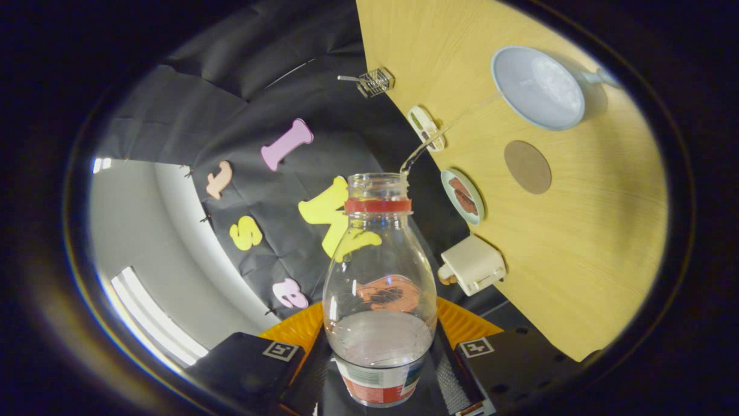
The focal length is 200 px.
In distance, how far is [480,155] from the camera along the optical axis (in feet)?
1.164

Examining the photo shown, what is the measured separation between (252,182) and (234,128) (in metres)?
0.435

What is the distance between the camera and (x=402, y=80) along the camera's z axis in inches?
17.81

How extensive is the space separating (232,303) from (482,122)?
2.001 metres

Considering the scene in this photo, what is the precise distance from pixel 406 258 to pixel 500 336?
6.4cm

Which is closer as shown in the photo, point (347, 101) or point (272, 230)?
point (347, 101)

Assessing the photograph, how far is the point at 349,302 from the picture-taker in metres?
0.079

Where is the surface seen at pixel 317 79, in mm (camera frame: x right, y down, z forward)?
(-262, -731, 754)

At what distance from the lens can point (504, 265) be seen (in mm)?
464

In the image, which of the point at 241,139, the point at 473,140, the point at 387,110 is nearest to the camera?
the point at 473,140

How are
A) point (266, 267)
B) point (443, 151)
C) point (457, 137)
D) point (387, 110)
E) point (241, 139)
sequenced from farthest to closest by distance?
point (266, 267) → point (241, 139) → point (387, 110) → point (443, 151) → point (457, 137)

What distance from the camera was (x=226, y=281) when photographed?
1.162m

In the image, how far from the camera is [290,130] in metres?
0.833

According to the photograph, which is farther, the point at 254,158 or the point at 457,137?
the point at 254,158

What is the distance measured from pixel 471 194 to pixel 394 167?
386 millimetres

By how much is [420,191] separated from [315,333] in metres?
0.734

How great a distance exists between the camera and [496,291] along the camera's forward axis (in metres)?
0.768

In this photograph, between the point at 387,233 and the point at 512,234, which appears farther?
the point at 512,234

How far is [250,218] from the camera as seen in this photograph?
0.981m

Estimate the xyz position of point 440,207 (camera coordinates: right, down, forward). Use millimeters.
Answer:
(282, -7, 754)

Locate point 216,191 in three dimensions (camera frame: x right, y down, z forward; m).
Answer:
(-0.991, -0.143, 1.002)

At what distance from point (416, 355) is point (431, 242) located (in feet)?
2.495

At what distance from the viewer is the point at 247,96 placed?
76.5cm
